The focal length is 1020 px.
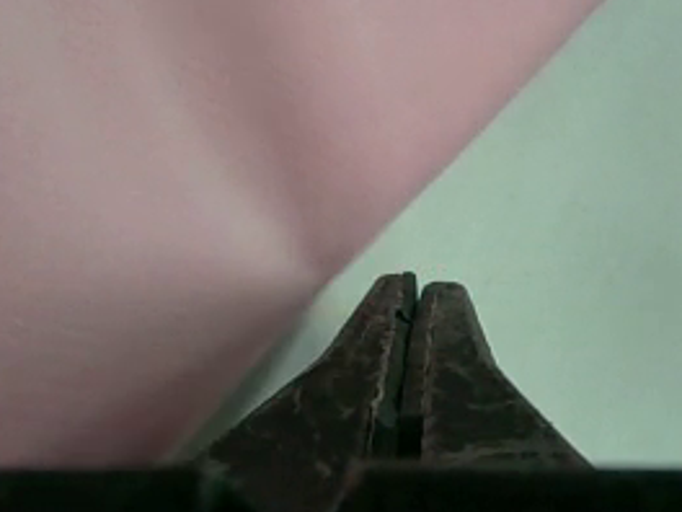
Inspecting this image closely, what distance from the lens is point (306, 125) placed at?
140 mm

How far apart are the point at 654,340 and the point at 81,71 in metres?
0.210

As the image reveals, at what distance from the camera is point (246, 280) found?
13.7 cm

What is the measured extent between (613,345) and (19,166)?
0.183 meters

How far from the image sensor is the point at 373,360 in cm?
10.9

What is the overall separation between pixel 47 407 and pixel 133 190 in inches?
1.00

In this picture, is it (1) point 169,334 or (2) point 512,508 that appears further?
(1) point 169,334

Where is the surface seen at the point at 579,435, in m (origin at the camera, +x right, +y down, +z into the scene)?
(0.058, 0.044, 0.245)

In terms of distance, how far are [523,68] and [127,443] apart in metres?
0.102

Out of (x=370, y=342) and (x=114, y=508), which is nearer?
(x=114, y=508)

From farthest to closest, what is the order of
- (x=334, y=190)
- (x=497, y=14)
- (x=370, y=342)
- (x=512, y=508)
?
(x=497, y=14)
(x=334, y=190)
(x=370, y=342)
(x=512, y=508)

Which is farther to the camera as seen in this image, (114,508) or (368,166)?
(368,166)

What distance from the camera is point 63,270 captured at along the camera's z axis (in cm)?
11.4

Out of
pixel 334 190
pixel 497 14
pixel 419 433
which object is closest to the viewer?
pixel 419 433

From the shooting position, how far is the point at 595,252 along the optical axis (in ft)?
0.784

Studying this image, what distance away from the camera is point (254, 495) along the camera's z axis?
3.00 inches

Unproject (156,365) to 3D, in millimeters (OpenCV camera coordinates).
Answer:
(-22, 13, 127)

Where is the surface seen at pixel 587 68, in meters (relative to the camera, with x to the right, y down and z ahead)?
(0.056, -0.042, 0.223)

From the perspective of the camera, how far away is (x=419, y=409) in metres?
0.095

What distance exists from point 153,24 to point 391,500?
0.300 feet

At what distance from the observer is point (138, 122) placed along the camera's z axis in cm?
11.9

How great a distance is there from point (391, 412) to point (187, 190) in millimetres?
44

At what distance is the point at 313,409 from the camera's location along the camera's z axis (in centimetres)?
9.6
